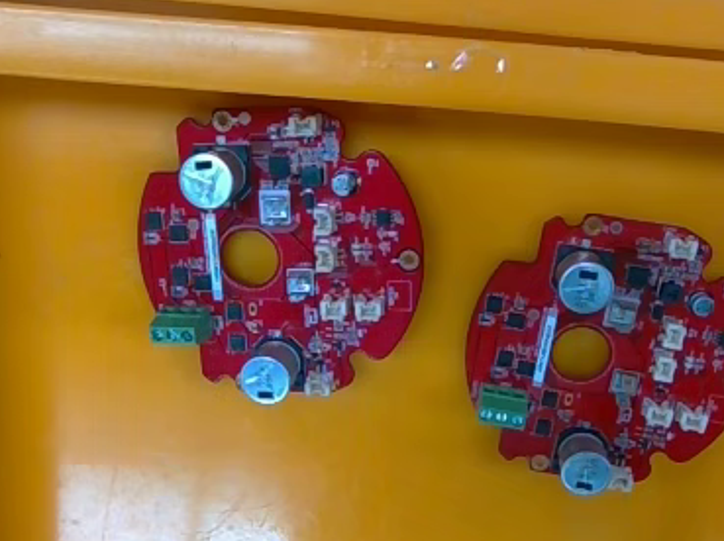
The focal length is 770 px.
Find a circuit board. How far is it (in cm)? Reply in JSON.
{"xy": [681, 359], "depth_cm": 24.8}
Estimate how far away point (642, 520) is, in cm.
28.5
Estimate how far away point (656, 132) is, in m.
0.236
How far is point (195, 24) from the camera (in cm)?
16.8
